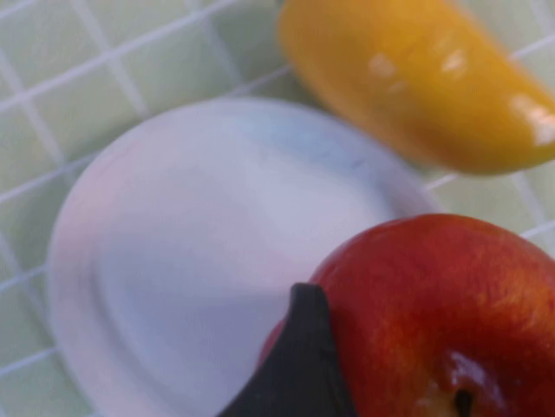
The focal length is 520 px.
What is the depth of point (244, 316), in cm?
25.0
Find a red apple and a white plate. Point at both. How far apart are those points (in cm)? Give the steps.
Red apple: pixel (442, 299), depth ~ 9.9 cm
White plate: pixel (217, 204), depth ~ 24.7 cm
Difference in the image plane ~ 6.2 cm
Depth difference = 24.7 - 9.9 = 14.8 cm
Straight-line distance = sqrt(difference in the image plane**2 + depth difference**2) = sqrt(6.2**2 + 14.8**2) = 16.0 cm
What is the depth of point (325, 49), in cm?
19.5
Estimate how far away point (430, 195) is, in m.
0.23
